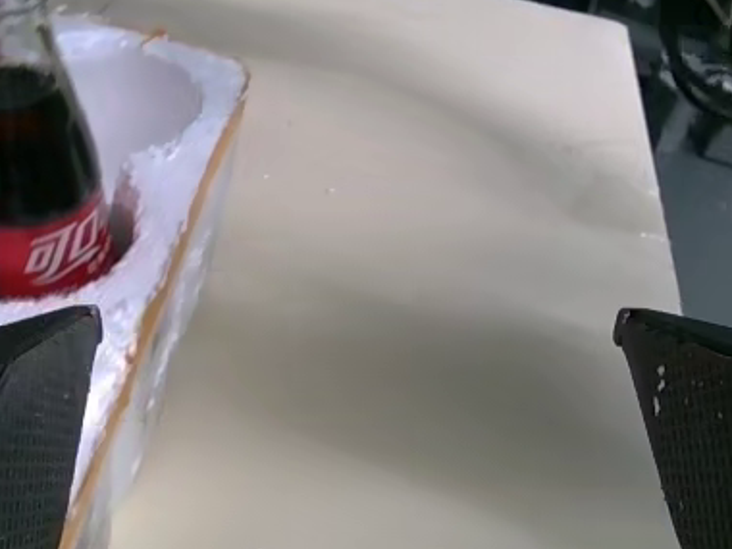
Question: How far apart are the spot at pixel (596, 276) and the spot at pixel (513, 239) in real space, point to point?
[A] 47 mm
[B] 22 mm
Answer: A

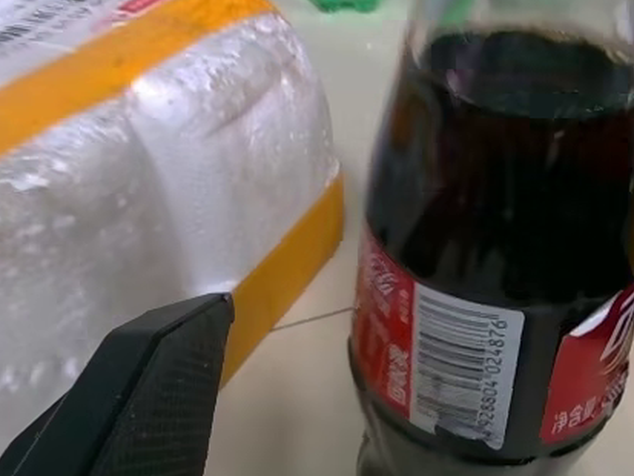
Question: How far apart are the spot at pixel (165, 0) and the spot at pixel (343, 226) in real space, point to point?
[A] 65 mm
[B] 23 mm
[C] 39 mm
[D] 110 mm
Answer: D

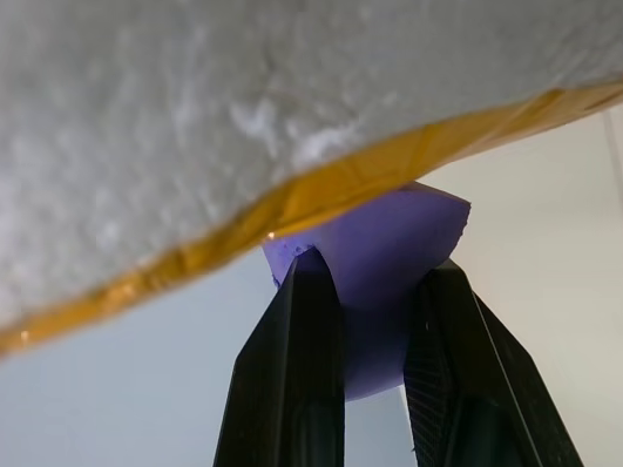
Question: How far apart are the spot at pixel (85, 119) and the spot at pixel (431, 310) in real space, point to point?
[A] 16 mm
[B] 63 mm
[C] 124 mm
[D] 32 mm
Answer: B

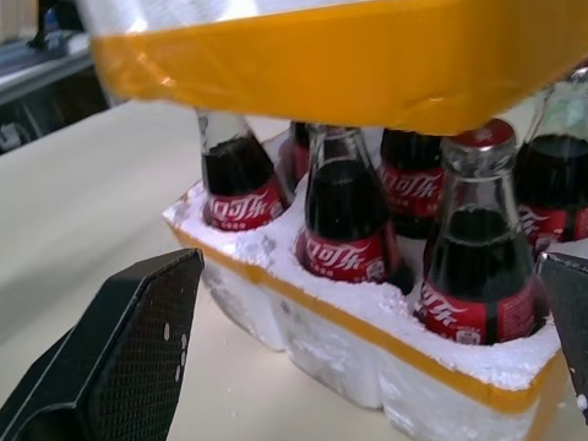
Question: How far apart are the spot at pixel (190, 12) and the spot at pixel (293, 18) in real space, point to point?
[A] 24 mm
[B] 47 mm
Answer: B

